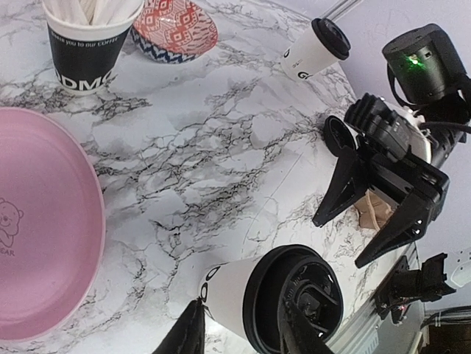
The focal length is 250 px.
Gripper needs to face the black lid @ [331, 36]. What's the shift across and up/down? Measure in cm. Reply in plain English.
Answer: Translate 14.7 cm to the right and 16.1 cm up.
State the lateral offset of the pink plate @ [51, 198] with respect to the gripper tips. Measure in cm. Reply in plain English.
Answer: Roughly 16.9 cm to the left for the pink plate @ [51, 198].
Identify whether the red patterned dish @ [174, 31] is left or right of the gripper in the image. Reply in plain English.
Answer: Left.
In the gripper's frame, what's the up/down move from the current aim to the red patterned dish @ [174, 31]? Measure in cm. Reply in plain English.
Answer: That's 15.5 cm up, gripper frame.
